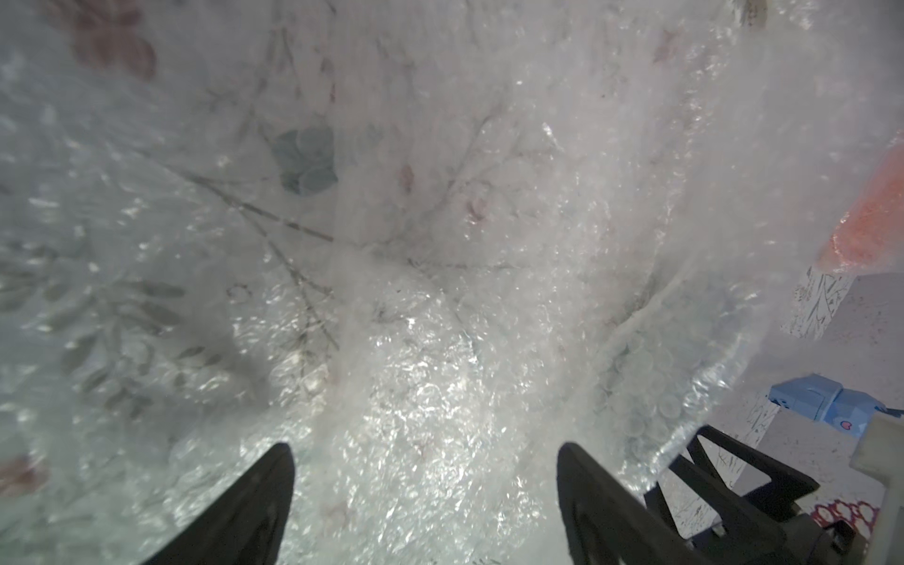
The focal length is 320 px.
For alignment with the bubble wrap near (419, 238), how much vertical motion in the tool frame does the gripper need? Moving 5.0 cm up aligns it.
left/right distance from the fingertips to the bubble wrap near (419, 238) It comes to 0.6 cm left.
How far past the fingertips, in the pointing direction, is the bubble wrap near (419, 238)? 4.5 cm more.
